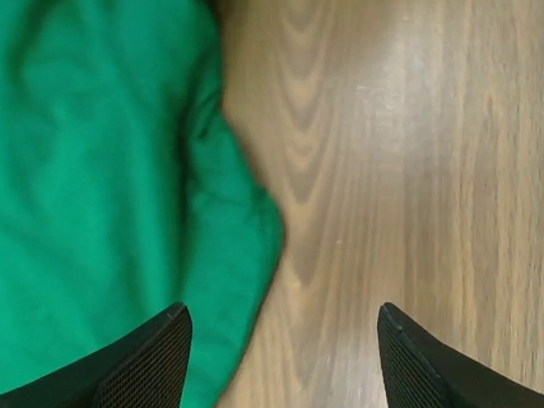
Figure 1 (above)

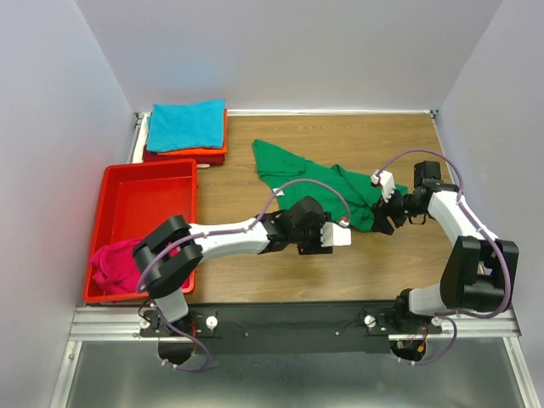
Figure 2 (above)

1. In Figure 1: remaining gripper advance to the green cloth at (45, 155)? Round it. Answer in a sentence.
The forward distance from the fingertips along the gripper's pointing direction to the green cloth at (45, 155) is 9 cm.
